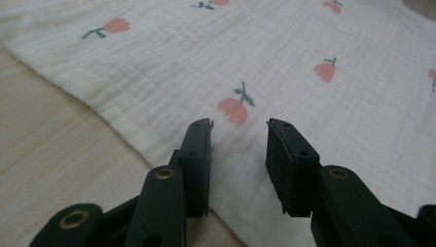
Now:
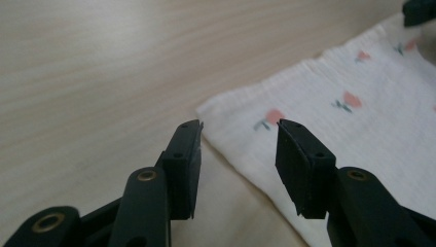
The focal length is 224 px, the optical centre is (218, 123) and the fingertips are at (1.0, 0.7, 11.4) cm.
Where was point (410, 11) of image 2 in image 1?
out of view
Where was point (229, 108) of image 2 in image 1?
[48, 19]
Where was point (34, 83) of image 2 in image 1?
out of view
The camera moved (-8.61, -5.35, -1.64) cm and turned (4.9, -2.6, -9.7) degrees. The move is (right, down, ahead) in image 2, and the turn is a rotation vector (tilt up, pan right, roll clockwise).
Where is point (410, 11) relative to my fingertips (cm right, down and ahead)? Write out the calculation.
Same point in image 1: out of view, so can't triangulate
Depth by eye ~ 22.5 cm
Right of the camera ~ 19.5 cm
Down from the camera ~ -11.3 cm
Offset = (right, down, depth) - fingertips = (19.5, -11.3, 22.5) - (1.0, 0.7, 11.4) = (18.5, -12.0, 11.1) cm
Would the fingertips close on that exact spot? no
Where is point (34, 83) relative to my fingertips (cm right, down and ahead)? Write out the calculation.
Same point in image 1: out of view, so can't triangulate
Depth by eye ~ 14.2 cm
Right of the camera ~ -11.8 cm
Down from the camera ~ -2.6 cm
Offset = (right, down, depth) - fingertips = (-11.8, -2.6, 14.2) - (1.0, 0.7, 11.4) = (-12.8, -3.3, 2.8) cm
Would the fingertips close on that exact spot? no
